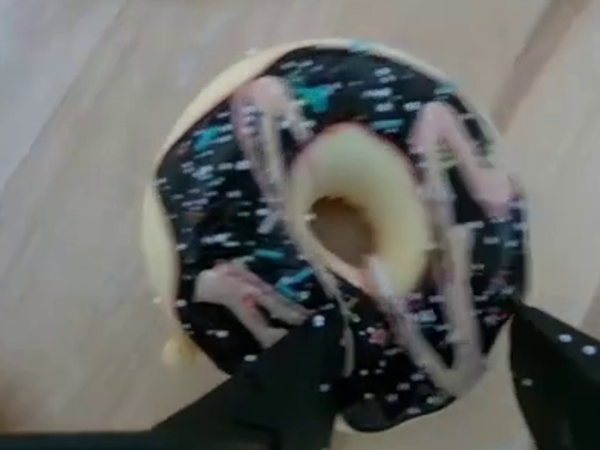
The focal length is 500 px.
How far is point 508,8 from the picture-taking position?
12.9cm

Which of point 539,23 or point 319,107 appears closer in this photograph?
point 319,107

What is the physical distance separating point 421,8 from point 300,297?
0.087 m

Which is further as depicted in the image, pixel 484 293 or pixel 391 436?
pixel 391 436

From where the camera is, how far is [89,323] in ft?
0.402

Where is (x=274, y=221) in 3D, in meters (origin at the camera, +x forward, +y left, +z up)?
(0.093, 0.004, 0.001)

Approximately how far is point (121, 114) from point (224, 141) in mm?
44

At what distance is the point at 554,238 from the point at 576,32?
58 mm

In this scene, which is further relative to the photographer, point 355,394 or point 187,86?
point 187,86

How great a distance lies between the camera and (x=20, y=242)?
0.124 m

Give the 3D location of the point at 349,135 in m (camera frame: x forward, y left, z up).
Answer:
(0.093, -0.010, 0.017)

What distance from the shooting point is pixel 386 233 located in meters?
0.097

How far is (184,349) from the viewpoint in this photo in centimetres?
11.8

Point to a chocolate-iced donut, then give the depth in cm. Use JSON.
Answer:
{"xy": [388, 121], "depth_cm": 9.2}

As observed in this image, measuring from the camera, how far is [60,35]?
0.422 feet

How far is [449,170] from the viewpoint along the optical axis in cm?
9.2

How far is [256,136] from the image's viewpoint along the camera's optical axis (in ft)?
0.308

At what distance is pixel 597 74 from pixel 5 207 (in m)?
0.155
